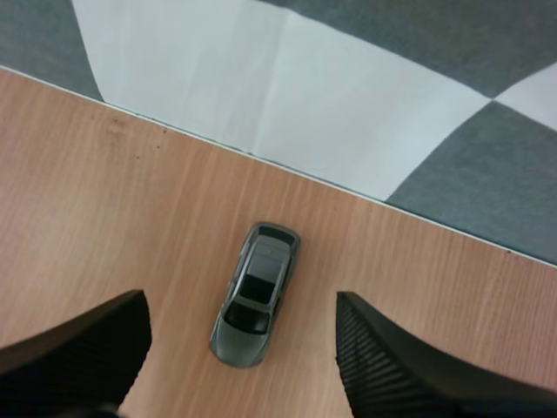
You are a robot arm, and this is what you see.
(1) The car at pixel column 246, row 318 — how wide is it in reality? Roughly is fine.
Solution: 1 in.
